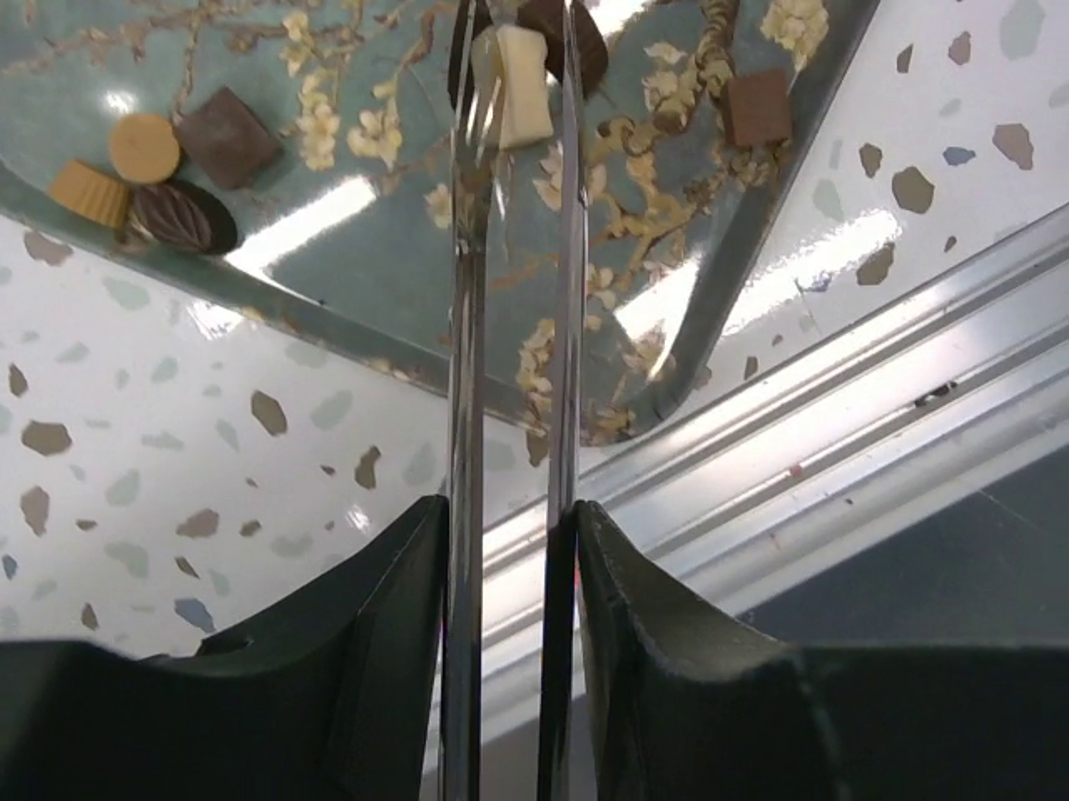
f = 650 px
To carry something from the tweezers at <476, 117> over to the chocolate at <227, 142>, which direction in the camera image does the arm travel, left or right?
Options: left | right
left
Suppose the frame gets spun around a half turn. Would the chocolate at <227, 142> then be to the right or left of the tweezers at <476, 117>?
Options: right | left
right
